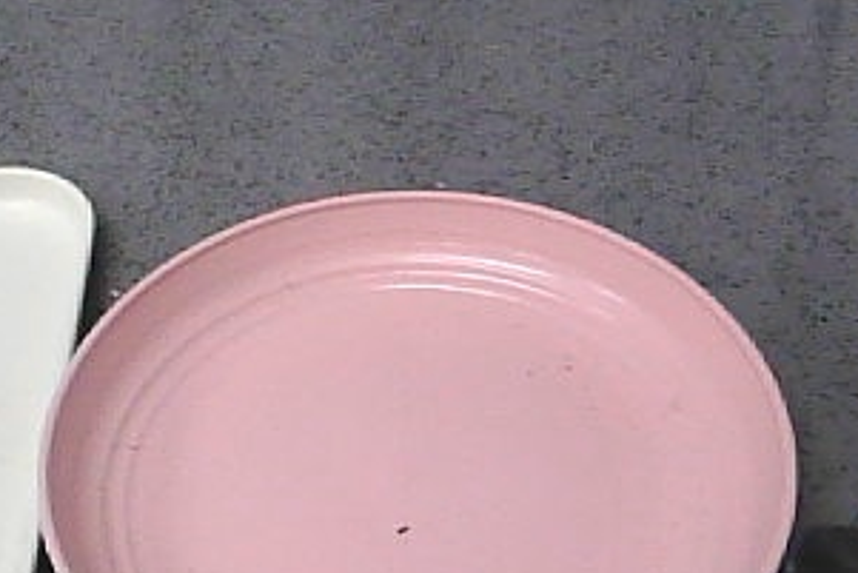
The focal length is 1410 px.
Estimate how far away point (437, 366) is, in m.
0.417
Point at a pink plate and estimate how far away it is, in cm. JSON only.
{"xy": [420, 474], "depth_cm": 38.8}
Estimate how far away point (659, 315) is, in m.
0.410
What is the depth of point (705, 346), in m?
0.397
